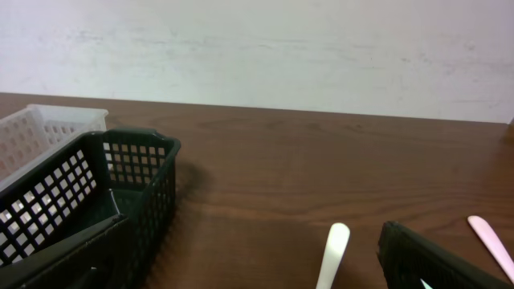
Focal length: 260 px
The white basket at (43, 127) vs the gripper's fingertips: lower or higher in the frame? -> Higher
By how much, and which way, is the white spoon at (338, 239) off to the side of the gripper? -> Right: 97 millimeters
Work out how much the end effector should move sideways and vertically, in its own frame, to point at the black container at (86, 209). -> Left: 207 millimeters and down: 134 millimeters
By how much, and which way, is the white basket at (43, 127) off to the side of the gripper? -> Left: 305 millimeters
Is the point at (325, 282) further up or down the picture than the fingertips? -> Down
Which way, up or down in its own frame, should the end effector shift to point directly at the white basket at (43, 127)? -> Down
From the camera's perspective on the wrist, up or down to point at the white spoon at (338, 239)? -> Down
